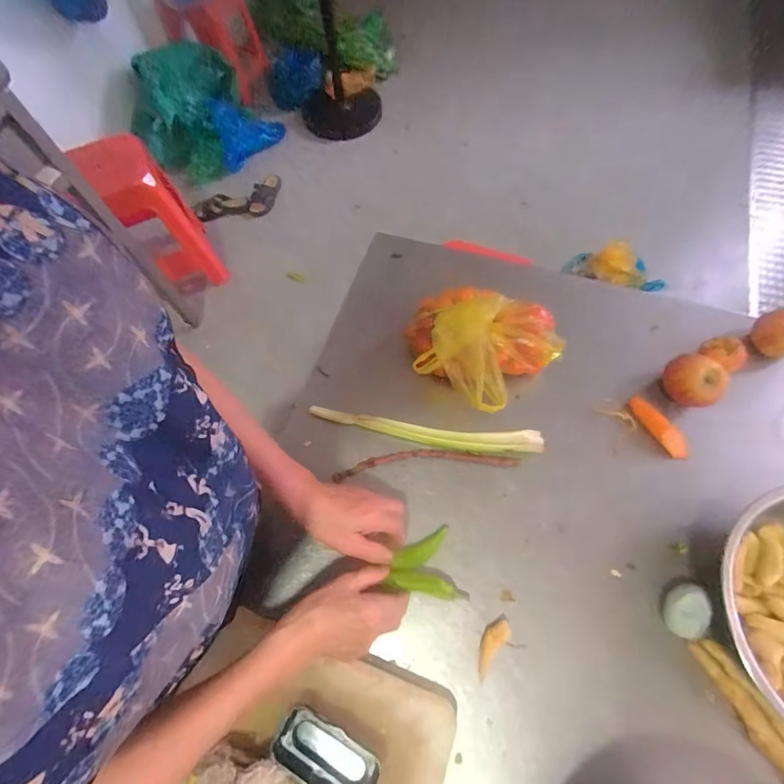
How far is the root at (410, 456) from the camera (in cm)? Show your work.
Endpoints: (331, 476), (518, 458)
Physical size ≈ 26.1 cm
Size in pixels = sqrt((518 - 331)^2 + (476 - 458)^2) = 188 px
Focal length ≈ 410 px
Distance from the camera = focal length * physical size / size in pixels = 410 * 26.1 / 188 = 56.9 cm
